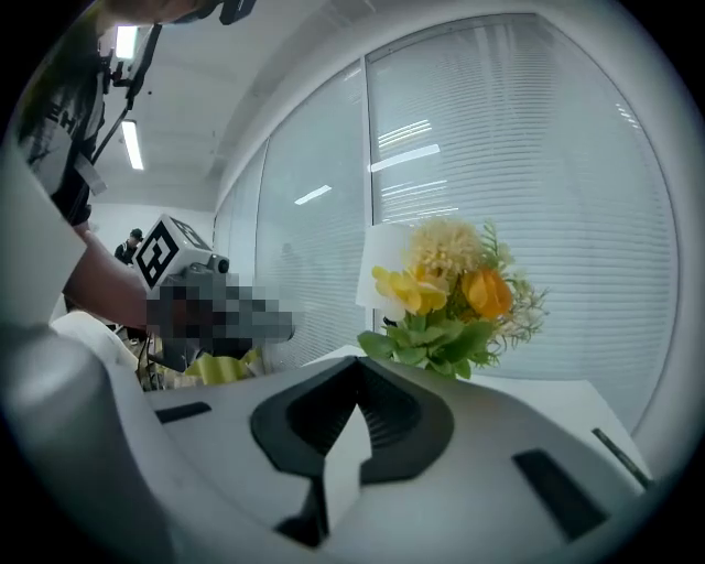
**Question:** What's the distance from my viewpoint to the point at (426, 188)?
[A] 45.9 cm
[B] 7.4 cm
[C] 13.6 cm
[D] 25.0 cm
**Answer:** A

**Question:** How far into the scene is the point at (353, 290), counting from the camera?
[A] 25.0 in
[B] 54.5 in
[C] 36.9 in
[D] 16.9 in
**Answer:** A

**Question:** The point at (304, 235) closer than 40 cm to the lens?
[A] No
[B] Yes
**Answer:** A

